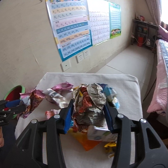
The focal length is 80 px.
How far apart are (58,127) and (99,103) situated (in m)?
0.06

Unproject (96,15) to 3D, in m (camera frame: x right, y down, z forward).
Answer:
(0.121, -0.730, 0.612)

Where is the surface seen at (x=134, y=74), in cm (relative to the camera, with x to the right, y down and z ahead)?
(73.1, -13.9, 98.2)

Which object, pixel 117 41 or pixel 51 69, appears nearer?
pixel 51 69

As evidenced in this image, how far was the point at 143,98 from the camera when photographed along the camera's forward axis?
2.280 ft

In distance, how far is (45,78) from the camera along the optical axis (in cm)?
45.8

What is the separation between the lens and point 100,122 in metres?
0.10

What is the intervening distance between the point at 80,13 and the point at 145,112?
920mm

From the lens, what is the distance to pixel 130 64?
44.95 inches

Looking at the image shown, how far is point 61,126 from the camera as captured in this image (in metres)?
0.07

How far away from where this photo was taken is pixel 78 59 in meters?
0.79

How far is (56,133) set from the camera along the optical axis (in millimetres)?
53

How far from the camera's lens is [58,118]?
0.250 ft

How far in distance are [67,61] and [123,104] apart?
1.986 feet

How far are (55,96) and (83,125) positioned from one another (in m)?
0.22

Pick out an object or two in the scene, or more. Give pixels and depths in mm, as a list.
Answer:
- pink bag [31, 101]: 173 mm

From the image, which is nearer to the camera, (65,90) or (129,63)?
(65,90)

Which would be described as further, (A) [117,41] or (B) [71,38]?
(A) [117,41]
